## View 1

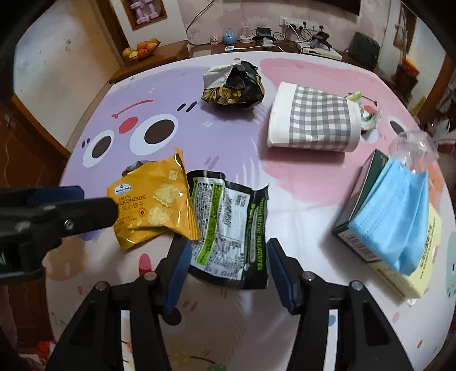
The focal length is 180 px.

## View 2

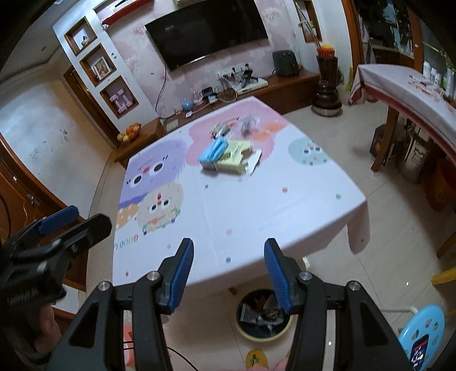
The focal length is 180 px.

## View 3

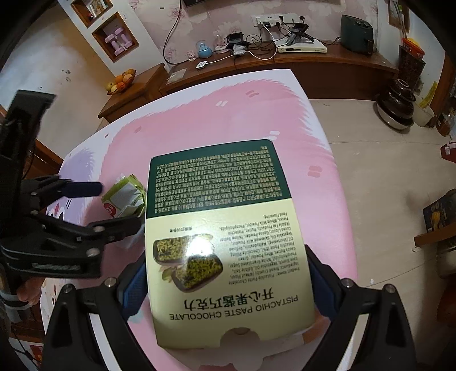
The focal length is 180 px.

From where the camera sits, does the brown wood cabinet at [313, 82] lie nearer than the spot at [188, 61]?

Yes.

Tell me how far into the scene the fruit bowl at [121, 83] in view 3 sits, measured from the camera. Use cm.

84.0cm.

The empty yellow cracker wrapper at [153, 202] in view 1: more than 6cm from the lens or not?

Yes.

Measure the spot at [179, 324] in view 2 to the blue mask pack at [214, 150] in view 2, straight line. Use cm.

101.0cm.

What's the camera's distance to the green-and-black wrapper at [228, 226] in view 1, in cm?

12.2cm.

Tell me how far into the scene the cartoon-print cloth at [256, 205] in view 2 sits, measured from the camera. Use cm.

36.8cm.

